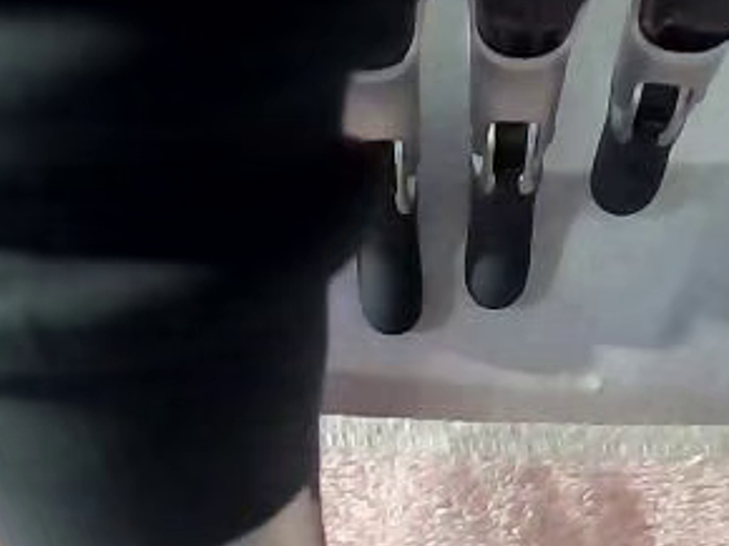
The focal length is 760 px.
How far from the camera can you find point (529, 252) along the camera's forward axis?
14.1 cm

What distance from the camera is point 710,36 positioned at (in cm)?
10.8

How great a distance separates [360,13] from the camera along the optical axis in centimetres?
5.9

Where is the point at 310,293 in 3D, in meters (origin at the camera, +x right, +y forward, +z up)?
(-0.004, 0.057, -0.002)

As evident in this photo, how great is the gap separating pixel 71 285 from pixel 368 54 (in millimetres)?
27

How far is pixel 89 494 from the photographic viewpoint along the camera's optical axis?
0.055m

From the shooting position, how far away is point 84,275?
53 mm

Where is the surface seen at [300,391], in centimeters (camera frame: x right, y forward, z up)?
(-0.5, 5.9, -0.9)

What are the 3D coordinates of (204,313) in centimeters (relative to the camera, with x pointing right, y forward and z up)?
(-1.1, 5.3, -0.3)

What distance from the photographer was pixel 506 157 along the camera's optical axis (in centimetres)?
12.5

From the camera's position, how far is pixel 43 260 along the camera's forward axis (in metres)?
0.053

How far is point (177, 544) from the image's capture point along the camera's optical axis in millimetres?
56

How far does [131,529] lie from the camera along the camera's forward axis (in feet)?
0.182

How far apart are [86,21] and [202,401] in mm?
25
